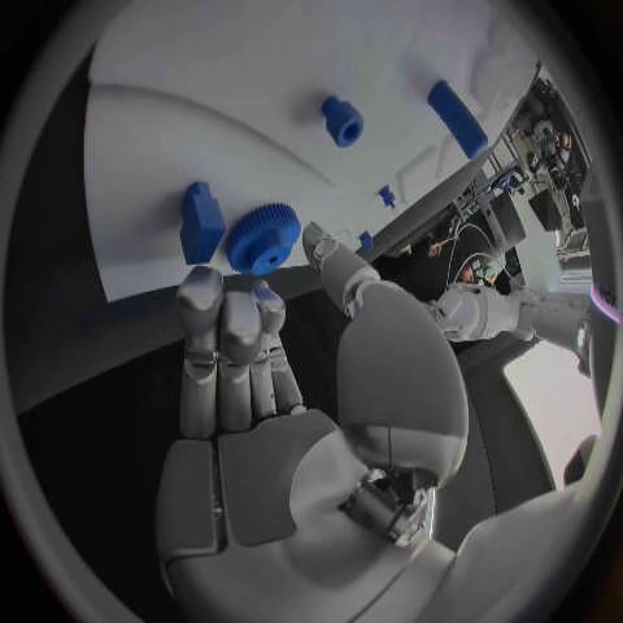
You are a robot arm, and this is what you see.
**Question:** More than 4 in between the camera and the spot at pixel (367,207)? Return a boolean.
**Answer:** True

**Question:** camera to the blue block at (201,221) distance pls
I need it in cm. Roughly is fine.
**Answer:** 6 cm.

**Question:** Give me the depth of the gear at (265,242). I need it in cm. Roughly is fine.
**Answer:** 11 cm.

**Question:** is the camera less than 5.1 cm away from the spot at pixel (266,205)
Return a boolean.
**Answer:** False

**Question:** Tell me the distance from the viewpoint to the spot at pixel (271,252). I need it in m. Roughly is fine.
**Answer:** 0.11 m.

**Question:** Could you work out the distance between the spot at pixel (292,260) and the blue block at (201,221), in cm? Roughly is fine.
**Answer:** 17 cm.

